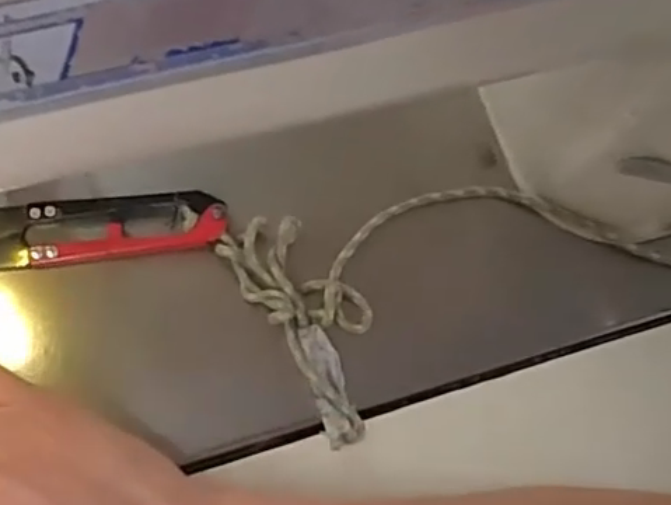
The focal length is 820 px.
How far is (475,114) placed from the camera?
0.31m

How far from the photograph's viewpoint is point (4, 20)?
0.09 meters

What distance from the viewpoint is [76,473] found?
219 millimetres

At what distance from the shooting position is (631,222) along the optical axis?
30.2 centimetres

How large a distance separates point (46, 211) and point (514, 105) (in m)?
0.17

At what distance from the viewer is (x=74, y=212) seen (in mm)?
277

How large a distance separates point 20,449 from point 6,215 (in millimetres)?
92

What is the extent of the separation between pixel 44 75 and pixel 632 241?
25.2cm

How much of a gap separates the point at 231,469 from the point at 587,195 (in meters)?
0.16

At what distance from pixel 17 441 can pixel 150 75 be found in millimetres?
155

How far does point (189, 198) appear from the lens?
11.01 inches

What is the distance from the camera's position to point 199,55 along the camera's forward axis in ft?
0.34

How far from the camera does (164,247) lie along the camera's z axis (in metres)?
0.28

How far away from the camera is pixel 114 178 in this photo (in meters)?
0.29

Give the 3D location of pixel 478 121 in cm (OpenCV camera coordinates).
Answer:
(5.0, -4.7, 30.9)

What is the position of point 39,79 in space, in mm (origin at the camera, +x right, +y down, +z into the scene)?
(-36, -21, 96)

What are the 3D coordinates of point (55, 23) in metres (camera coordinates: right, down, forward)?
(-0.031, -0.026, 0.089)

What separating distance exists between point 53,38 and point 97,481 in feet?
0.53
